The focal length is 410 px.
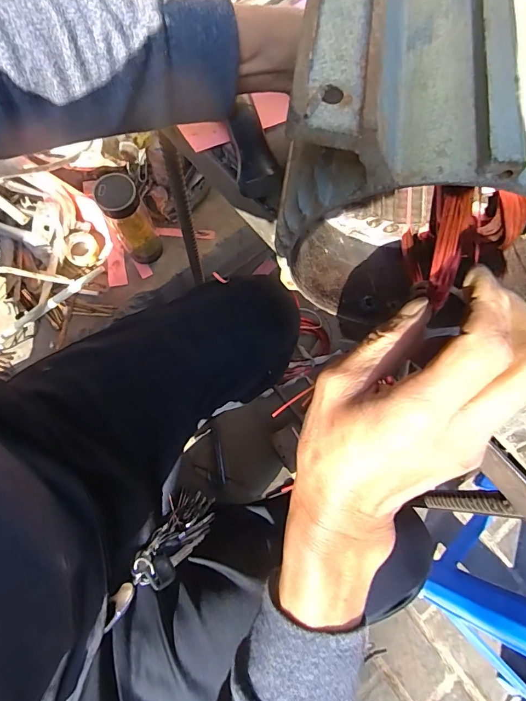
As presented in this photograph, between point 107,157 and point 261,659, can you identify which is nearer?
point 261,659

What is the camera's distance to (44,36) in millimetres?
227

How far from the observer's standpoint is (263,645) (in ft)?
0.737

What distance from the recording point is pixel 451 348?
0.557ft

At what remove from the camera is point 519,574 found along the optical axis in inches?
40.05

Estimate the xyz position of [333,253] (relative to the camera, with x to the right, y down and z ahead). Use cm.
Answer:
(5.2, -7.2, 30.2)

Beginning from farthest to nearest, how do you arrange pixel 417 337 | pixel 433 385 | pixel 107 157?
pixel 107 157 > pixel 417 337 > pixel 433 385

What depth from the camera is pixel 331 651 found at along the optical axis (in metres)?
0.211

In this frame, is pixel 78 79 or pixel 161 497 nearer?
pixel 78 79

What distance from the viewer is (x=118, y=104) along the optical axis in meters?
0.274

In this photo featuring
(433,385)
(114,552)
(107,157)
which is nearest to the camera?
(433,385)

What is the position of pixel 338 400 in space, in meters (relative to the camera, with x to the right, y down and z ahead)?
(0.038, 0.025, 0.204)

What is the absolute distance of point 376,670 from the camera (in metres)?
0.935

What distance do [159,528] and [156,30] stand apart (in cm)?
45.1

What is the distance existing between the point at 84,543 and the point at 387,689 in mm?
880

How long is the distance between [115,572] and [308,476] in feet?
1.040

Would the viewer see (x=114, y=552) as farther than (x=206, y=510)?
No

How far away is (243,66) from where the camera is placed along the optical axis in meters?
0.281

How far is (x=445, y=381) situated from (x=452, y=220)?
0.368 feet

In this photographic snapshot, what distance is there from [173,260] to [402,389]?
0.683m

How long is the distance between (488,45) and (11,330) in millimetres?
767

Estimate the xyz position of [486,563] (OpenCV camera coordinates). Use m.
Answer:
(0.563, 0.537, 1.038)

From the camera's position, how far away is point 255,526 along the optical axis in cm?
46.5
